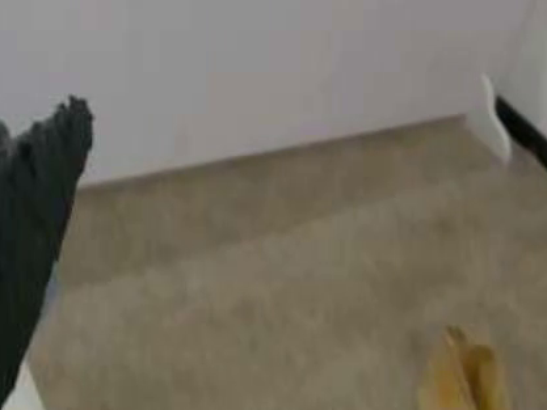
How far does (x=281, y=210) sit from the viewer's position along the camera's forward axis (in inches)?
44.03

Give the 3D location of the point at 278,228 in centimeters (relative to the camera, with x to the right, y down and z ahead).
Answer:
(1.1, 2.7, 108.6)

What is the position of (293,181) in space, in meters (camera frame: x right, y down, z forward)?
(0.038, -0.035, 1.187)

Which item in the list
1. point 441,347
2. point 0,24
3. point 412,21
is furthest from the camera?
point 412,21

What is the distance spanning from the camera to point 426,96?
139.2 centimetres

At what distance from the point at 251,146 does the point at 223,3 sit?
9.21 inches

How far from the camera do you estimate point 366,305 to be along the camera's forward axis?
102.2 centimetres

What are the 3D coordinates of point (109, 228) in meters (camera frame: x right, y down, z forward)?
(-0.244, 0.024, 0.976)

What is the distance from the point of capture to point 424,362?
977mm

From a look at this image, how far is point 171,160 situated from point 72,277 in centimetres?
23.0

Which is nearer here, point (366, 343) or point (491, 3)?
point (366, 343)

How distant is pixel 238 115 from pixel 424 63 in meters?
0.465

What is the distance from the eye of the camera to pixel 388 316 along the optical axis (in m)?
1.019

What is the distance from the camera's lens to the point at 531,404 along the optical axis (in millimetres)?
981

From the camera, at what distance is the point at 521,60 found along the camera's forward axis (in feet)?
5.009

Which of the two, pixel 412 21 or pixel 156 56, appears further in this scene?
pixel 412 21

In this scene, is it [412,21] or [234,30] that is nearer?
[234,30]

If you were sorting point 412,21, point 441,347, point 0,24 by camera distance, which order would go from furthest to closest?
1. point 412,21
2. point 441,347
3. point 0,24

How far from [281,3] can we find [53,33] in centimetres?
37.0

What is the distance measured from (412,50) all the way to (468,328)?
0.462m

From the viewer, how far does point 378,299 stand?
103.9 cm

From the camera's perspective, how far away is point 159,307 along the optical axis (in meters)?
0.903

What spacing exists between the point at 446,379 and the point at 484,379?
53 mm
